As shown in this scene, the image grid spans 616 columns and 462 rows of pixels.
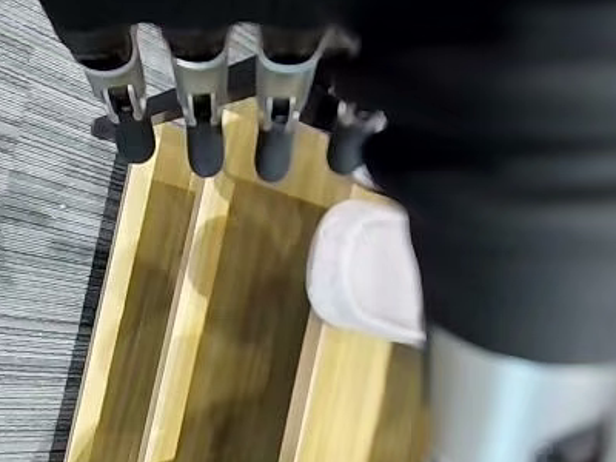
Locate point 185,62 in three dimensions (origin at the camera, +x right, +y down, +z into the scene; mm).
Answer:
(-35, -48, 138)

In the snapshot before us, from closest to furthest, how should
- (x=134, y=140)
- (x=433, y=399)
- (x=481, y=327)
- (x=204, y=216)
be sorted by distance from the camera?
(x=481, y=327) → (x=433, y=399) → (x=134, y=140) → (x=204, y=216)

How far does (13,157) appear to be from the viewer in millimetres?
609

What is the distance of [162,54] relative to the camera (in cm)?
74.0

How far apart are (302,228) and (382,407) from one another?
245mm

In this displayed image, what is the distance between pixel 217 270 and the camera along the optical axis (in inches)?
19.54

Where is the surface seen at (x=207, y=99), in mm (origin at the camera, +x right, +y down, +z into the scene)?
(-33, -43, 158)

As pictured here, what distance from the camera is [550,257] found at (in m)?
0.089

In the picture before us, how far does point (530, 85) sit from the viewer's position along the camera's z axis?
6.5 centimetres

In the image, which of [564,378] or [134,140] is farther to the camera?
[134,140]

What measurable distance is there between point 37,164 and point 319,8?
66.0cm

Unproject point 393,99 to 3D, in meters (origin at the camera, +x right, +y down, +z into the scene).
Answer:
(0.014, -0.022, 0.083)

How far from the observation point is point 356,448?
1.192 ft

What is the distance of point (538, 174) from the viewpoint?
0.079 metres

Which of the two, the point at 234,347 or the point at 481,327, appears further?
the point at 234,347

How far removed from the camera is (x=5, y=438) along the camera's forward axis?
618 mm

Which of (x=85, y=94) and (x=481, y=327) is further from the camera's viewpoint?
(x=85, y=94)

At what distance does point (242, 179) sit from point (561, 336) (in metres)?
0.433

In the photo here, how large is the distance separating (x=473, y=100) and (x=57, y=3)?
0.075 m

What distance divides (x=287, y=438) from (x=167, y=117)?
1.230ft

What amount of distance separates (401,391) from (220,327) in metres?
0.200

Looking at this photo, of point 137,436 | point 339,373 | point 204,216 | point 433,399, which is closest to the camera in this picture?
point 433,399

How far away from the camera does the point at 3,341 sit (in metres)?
0.612
